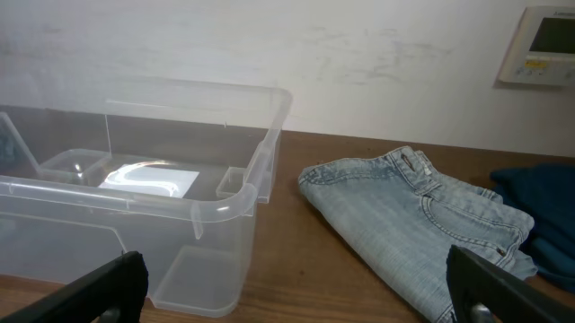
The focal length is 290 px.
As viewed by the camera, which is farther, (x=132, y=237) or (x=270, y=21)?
(x=270, y=21)

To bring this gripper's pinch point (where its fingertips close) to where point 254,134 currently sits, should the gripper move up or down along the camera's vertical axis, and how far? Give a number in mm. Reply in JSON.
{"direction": "up", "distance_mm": 75}

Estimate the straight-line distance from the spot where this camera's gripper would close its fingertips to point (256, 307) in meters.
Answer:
0.20

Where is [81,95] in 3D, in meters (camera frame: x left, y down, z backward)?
(0.311, -0.100, -0.442)

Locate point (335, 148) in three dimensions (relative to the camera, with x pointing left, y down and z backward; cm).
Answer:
(-9.8, -2.4, -56.6)

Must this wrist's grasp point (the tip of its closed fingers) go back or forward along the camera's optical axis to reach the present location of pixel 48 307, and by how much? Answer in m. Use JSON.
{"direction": "back", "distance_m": 0.035}

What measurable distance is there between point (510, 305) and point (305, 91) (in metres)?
0.55

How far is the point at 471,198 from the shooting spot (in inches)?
14.74

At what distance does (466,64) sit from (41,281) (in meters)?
0.68

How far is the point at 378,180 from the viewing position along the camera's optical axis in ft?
1.32

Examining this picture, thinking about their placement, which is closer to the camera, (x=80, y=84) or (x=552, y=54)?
(x=80, y=84)

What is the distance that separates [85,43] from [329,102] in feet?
1.67

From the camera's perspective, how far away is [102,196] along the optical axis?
0.18 metres

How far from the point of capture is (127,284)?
7.9cm

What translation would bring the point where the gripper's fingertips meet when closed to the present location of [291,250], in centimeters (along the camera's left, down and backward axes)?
(-0.8, 6.8, -23.7)

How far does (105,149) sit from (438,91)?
617 millimetres

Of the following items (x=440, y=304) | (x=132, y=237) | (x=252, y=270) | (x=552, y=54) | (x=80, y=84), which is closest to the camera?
(x=132, y=237)

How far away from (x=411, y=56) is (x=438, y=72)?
61 millimetres

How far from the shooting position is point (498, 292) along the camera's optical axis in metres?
0.07

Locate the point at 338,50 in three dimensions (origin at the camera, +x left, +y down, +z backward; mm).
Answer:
(-99, -205, -542)

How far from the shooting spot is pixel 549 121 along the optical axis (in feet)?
1.84

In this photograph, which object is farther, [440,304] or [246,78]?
[246,78]

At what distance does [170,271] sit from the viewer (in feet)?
0.75

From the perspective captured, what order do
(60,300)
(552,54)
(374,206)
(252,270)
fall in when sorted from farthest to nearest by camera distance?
1. (552,54)
2. (374,206)
3. (252,270)
4. (60,300)

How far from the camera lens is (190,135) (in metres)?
0.47

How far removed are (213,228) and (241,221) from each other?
0.062ft

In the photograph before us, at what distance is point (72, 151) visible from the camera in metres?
0.49
